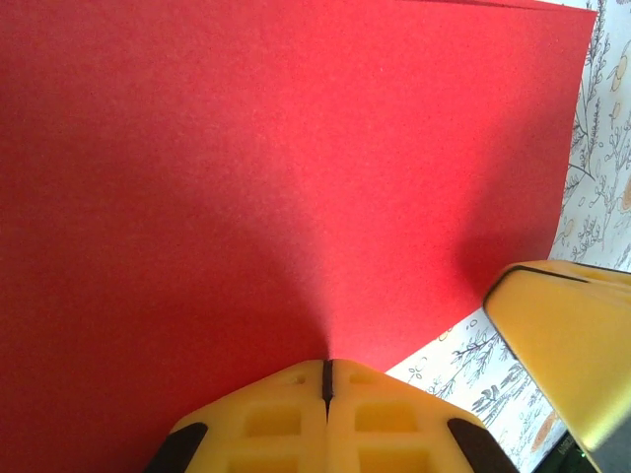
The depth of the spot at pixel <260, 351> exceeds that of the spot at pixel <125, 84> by 1 inch.
